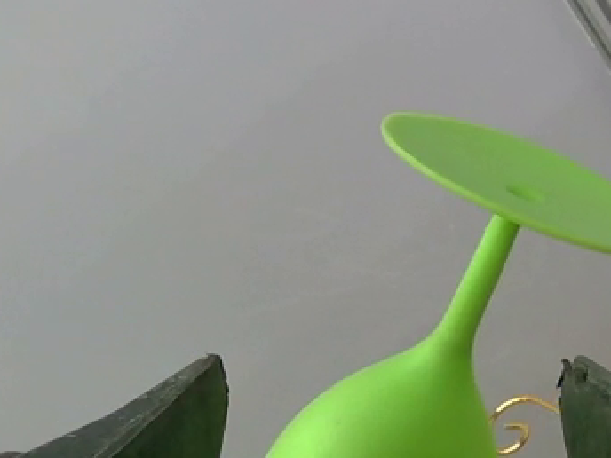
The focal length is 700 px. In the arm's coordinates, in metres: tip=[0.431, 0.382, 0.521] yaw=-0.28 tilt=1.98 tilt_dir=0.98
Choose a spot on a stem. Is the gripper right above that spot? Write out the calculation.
Stem: pixel (496, 249)
Where the gripper would land: (446, 445)
Error right in the picture ≈ 0.032 m
Error up in the picture ≈ 0.018 m
Picture right, in the arm's axes = (cos(yaw), sin(yaw)) = (cos(-0.28), sin(-0.28)) = (0.961, -0.276)
Picture up, in the arm's axes = (-sin(yaw), cos(yaw)) = (0.276, 0.961)
Move = error right × picture right + error up × picture up = 0.032 × (0.961, -0.276) + 0.018 × (0.276, 0.961) = (0.036, 0.008) m
Goal = tip + move = (0.431, 0.382) + (0.036, 0.008) = (0.467, 0.390) m
Length of the move = √(0.036² + 0.008²) = 0.037 m
Lined up (within 0.02 m)? 0.037 ≥ 0.02, so no
